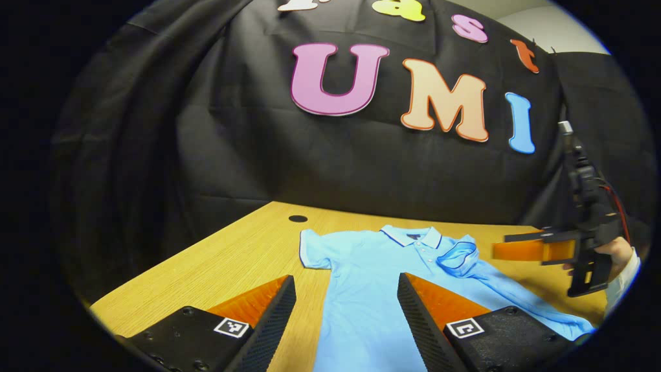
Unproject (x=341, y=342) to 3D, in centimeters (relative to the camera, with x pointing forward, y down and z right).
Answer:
(16.2, 19.1, 0.6)

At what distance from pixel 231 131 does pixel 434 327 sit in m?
0.728

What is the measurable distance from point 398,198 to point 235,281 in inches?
20.43

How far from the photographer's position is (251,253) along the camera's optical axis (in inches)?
13.63

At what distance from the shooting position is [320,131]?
0.613 m

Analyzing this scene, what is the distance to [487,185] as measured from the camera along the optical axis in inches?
22.36

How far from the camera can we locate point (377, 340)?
0.163 metres

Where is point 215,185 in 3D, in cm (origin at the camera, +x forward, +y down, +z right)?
(63.4, -0.4, -39.7)

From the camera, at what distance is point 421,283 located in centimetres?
11.5

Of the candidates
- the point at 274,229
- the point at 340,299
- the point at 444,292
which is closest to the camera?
the point at 444,292

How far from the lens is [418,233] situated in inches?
19.41

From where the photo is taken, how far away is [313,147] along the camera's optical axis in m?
0.622

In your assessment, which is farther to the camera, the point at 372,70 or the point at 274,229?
the point at 372,70

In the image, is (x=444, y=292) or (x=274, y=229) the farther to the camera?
(x=274, y=229)

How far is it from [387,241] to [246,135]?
55.3 centimetres

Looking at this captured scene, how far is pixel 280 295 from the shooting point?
0.358 feet

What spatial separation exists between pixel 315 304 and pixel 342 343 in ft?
0.260

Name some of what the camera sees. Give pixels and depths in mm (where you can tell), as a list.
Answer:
- white cuff (628, 275)
- wooden table (227, 263): 298 mm
- light blue polo shirt (362, 303): 234 mm
